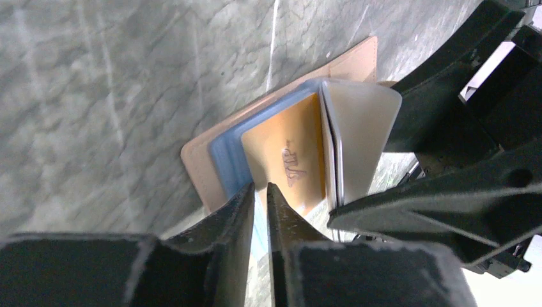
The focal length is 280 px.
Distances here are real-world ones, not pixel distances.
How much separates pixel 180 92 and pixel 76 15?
4.1 centimetres

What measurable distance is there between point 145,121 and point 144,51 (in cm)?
2.6

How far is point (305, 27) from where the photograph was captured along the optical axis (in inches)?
5.77

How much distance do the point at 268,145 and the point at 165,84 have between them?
0.060 metres

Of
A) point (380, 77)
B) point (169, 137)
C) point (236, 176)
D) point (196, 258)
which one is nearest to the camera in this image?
point (196, 258)

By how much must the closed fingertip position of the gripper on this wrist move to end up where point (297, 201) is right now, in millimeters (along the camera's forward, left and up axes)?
(27, -23, -12)

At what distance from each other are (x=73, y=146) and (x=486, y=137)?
7.53 inches

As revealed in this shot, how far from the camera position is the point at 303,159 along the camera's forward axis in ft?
0.543

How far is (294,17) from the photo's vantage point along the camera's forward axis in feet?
0.455

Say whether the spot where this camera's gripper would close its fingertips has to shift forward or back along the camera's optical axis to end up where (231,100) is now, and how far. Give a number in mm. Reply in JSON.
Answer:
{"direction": "back", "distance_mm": 18}

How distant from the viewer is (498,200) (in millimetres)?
128

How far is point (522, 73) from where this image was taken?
140 millimetres

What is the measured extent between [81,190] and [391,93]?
0.500ft

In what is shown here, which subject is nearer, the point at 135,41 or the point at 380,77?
the point at 135,41

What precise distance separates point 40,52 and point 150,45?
0.031 metres

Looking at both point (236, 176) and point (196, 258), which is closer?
point (196, 258)

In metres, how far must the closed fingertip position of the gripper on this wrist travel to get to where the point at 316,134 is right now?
0.047

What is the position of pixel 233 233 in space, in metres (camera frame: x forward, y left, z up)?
(0.081, 0.011, -0.023)

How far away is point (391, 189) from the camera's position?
132 mm

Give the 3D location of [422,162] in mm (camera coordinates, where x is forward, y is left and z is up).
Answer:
(193, -107, -5)

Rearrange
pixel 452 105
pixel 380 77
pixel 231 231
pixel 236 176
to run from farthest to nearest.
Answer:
pixel 380 77 → pixel 452 105 → pixel 236 176 → pixel 231 231

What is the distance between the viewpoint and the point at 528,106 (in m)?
0.131

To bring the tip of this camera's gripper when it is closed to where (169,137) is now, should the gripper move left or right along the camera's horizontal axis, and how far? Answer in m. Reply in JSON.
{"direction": "left", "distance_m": 0.036}

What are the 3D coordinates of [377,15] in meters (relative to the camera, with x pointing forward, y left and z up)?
(0.191, -0.075, 0.098)

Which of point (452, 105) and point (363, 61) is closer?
point (452, 105)

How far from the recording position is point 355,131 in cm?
15.2

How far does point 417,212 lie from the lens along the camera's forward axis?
0.132 metres
